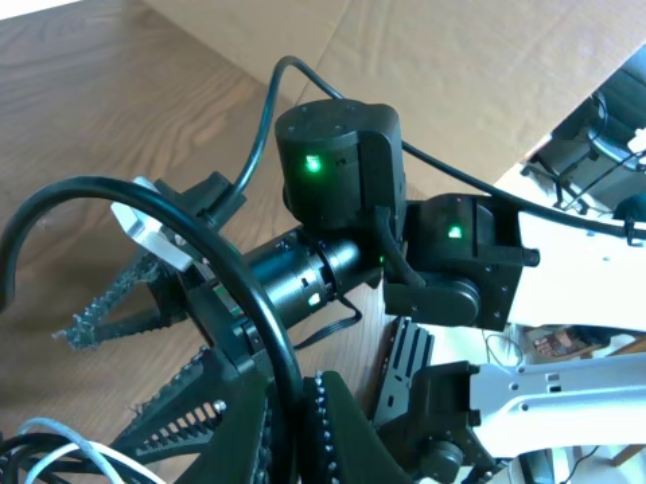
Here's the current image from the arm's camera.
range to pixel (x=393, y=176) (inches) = 9.7
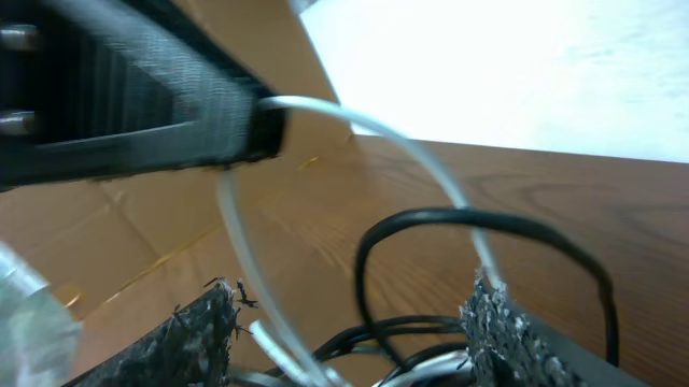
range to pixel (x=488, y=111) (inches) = 22.9
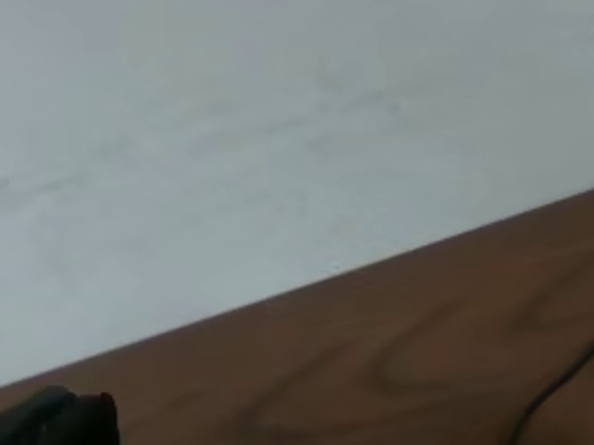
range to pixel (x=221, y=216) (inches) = 20.6
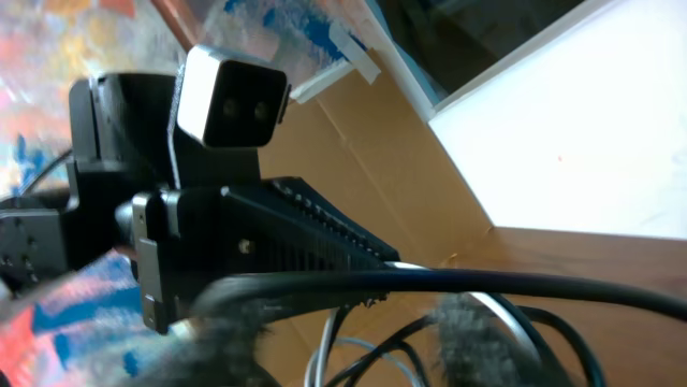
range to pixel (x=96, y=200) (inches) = 8.9
